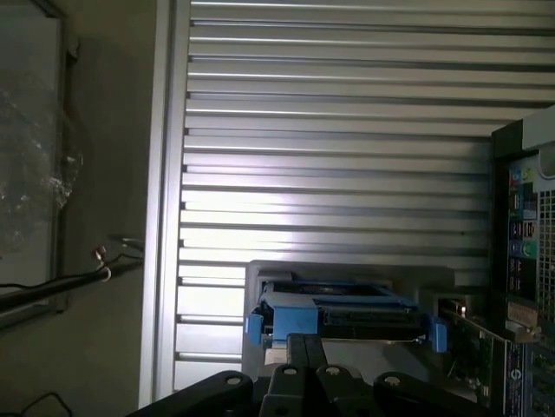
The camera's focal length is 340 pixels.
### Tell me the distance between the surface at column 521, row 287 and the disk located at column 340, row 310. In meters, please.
0.216 m.

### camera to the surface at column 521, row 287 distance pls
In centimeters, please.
31.3 cm.

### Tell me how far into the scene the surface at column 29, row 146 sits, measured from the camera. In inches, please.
41.2 in.

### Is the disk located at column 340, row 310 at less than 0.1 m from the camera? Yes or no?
No.

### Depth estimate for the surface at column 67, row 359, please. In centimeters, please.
118.5 cm.

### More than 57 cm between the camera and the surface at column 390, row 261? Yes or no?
No.

